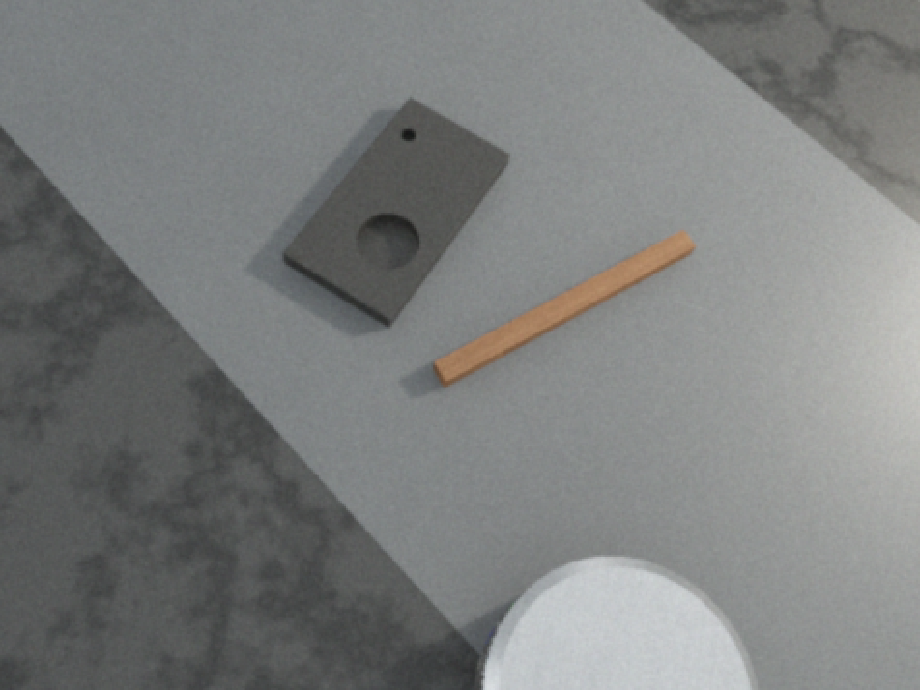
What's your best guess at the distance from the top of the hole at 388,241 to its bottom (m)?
0.007 m
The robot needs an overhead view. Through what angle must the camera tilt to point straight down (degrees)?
23 degrees
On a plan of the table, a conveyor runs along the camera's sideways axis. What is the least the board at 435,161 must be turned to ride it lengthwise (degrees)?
58 degrees
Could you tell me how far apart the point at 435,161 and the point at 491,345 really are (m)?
0.082 m
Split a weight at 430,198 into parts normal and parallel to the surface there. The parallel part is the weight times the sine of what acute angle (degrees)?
0 degrees
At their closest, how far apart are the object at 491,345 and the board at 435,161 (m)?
0.023 m
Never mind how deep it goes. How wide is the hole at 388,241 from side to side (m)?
0.025 m
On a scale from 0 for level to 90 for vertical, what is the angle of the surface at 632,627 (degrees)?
0 degrees
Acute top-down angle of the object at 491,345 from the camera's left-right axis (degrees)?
31 degrees
